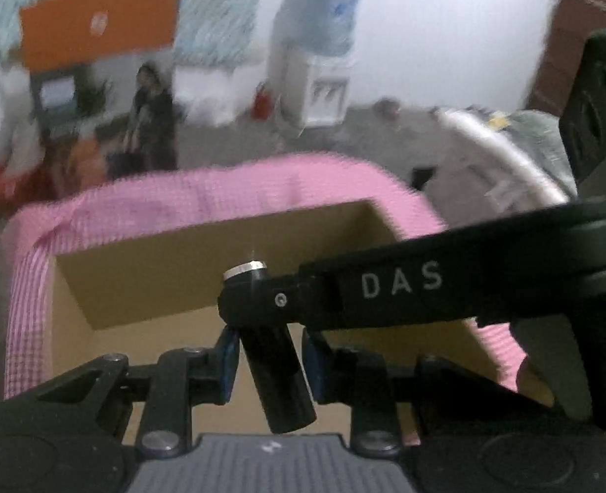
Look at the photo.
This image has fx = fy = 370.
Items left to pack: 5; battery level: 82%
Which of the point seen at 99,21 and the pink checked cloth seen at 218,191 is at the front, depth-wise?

The pink checked cloth.

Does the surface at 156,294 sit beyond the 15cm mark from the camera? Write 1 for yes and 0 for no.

1

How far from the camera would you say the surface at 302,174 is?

~57.9cm.

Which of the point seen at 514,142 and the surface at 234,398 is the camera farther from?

The point seen at 514,142.

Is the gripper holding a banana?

No, it isn't.

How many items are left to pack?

5 items

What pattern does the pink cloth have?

A small check pattern

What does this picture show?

A black gripper is poised over an open cardboard box on a pink covered surface, with a blurry room and a water dispenser behind.

